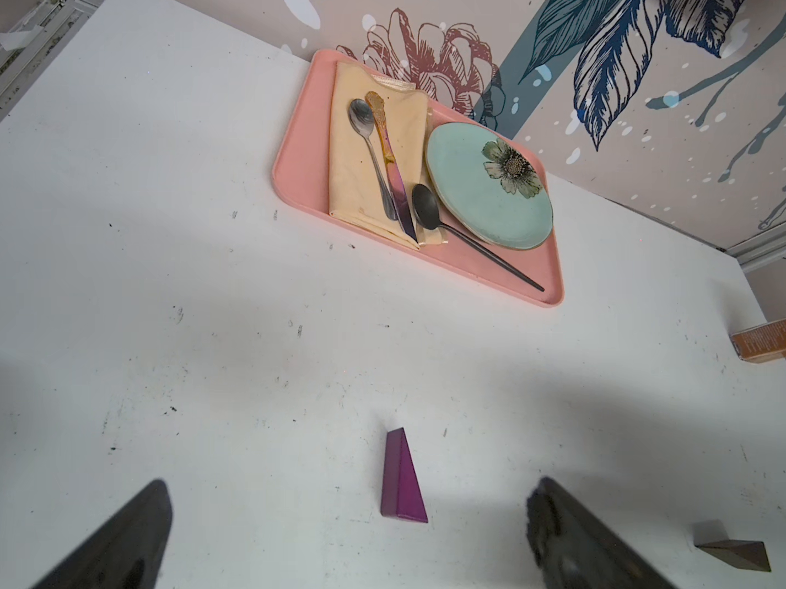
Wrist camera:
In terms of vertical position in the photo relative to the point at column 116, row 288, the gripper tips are further down.
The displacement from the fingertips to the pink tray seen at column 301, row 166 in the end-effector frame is 52 mm to the left, 12 mm up and 359 mm forward.
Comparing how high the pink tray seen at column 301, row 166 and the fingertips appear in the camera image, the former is higher.
